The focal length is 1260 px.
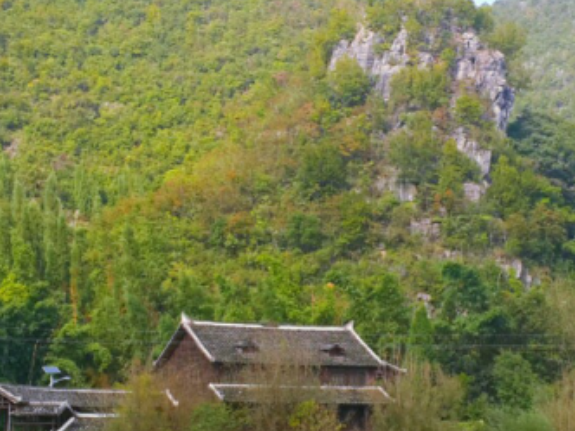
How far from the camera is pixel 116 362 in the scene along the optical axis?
214ft

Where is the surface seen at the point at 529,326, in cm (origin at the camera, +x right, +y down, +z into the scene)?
(1324, 607, 6858)

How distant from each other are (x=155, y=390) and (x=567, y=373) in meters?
24.6

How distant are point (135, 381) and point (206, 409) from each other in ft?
9.96

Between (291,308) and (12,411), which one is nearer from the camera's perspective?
(12,411)

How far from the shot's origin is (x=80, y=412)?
51.6 meters

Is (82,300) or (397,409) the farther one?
(82,300)

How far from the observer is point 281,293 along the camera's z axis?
7310 cm

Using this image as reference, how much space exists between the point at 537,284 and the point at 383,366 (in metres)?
23.4

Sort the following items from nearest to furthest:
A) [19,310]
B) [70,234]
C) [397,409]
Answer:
1. [397,409]
2. [19,310]
3. [70,234]

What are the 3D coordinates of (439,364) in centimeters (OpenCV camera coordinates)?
(775, 762, 6403)

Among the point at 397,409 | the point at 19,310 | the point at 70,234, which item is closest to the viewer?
the point at 397,409

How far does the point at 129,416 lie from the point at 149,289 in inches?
1044

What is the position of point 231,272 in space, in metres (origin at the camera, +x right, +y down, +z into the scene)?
(-3.48, 3.58, 78.54)

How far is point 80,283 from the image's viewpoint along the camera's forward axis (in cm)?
7486

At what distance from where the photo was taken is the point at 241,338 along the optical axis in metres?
56.1

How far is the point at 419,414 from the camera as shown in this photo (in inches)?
1883

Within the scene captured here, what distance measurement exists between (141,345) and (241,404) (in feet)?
52.8

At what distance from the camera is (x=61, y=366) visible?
6469 centimetres

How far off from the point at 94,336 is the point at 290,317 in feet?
35.9

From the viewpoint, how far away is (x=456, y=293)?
72.0 m

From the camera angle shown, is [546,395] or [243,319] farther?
[243,319]

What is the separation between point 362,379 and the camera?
56950 mm
